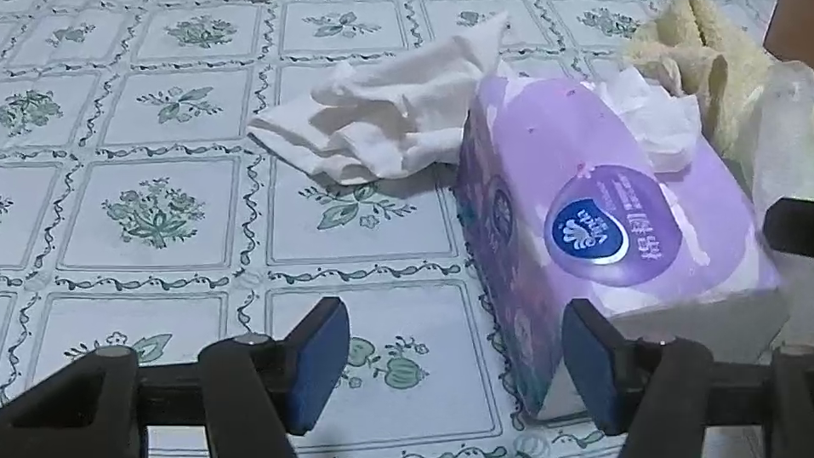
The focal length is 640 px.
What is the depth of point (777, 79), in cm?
21.6
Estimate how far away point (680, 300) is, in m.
0.18
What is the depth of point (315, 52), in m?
0.39
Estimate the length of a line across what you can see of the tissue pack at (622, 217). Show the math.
True size ≈ 10.9 cm
Opposite edges: (475, 262), (737, 184)
Apparent size = √((737 - 475)² + (262 - 184)²) = 273 px
